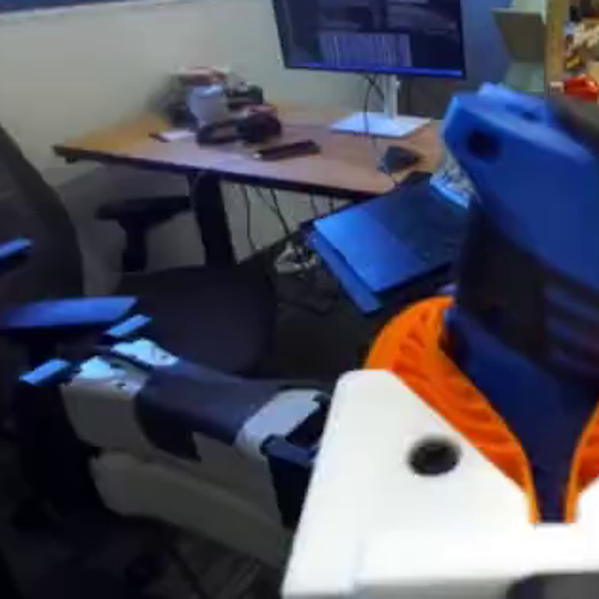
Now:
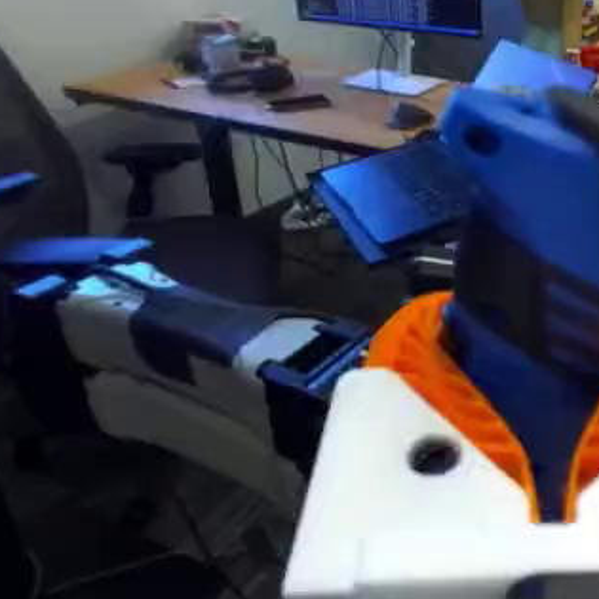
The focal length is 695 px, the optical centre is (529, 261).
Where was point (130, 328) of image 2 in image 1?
[134, 408]
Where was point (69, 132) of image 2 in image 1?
[61, 190]
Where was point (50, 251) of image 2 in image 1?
[46, 315]
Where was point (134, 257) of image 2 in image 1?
[134, 334]
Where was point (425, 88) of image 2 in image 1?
[411, 128]
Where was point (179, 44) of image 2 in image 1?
[167, 97]
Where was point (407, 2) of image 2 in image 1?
[391, 46]
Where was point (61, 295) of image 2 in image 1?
[64, 379]
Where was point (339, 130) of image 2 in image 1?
[328, 176]
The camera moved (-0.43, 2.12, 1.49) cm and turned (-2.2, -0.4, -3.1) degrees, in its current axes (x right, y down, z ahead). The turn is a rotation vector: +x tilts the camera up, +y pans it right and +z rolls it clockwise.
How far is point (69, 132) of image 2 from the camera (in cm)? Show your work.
Same point in image 1: (61, 190)
Lens distortion: small
With the camera's turn undone = (61, 190) rotated by (2.2, 0.4, 3.1) degrees = (71, 138)
Disparity in y = 138 − 132 = 6 px, too small to triangulate
Depth by eye ≈ 226.9 cm
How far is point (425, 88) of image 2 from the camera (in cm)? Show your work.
Same point in image 1: (411, 128)
Lens distortion: small
With the camera's turn undone = (411, 128) rotated by (2.2, 0.4, 3.1) degrees = (423, 94)
Disparity in y = 94 − 88 = 6 px, too small to triangulate
Depth by eye ≈ 220.8 cm
